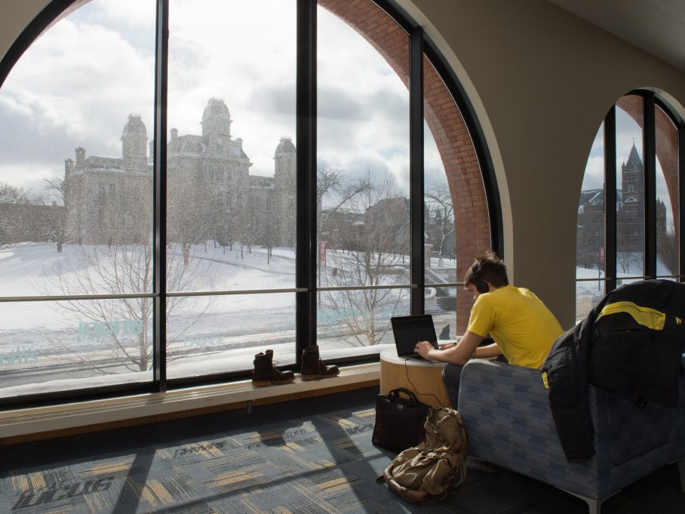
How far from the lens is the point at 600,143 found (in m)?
6.66

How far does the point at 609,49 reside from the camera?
247 inches

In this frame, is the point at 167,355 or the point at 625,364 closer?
the point at 625,364

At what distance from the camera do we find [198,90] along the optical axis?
3808mm

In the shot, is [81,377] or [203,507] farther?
[81,377]

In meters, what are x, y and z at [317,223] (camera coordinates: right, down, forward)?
(-0.21, -0.28, 4.34)

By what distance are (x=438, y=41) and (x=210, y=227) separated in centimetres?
275

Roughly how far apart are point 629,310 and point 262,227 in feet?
9.02

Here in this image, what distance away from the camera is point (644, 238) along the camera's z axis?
741 centimetres

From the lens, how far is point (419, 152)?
4856mm

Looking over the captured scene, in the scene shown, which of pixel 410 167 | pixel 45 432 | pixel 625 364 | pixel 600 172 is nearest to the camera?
pixel 625 364

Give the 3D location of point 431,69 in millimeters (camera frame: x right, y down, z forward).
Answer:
(880, -1842, 5118)

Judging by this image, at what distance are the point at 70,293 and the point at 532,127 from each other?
14.9 feet

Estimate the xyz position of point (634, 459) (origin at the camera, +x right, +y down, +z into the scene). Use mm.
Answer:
(1248, 863, 2226)

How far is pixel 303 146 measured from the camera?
427 cm

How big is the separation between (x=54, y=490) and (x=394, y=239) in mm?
3199

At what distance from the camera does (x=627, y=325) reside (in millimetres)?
1991

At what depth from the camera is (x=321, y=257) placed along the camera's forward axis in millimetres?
4347

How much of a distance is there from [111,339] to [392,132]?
2.94m

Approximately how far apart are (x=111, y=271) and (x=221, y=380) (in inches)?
43.5

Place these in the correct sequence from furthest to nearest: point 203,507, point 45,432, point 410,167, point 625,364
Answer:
point 410,167 > point 45,432 > point 203,507 > point 625,364

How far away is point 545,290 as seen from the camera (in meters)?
5.43

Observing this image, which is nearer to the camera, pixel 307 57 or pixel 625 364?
pixel 625 364
